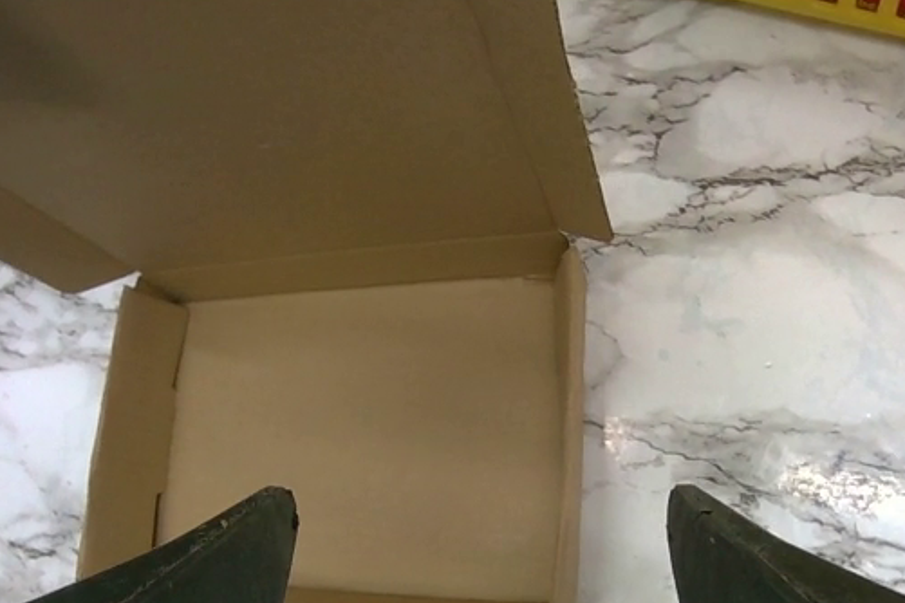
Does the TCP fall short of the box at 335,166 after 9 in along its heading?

No

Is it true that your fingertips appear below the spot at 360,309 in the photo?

Yes

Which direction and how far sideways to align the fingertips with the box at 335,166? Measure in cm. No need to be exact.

5 cm to the left

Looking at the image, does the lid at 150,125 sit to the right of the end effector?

No

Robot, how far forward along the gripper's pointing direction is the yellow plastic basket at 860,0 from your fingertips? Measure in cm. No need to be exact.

19 cm

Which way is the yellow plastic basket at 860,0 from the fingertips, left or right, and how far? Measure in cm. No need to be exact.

13 cm to the right

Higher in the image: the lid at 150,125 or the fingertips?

The lid at 150,125

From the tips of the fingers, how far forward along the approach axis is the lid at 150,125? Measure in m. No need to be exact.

0.12 m

